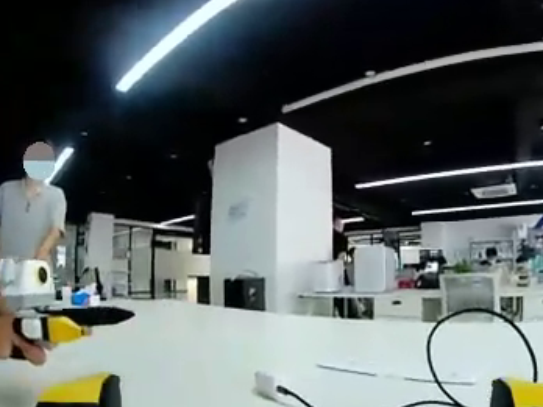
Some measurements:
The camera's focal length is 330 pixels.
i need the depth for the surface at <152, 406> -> Approx. 0.37 m.
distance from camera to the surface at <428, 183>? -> Approx. 5.01 m.
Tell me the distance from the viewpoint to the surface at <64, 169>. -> Approx. 4.99 m.
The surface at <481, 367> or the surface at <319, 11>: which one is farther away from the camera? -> The surface at <319, 11>.
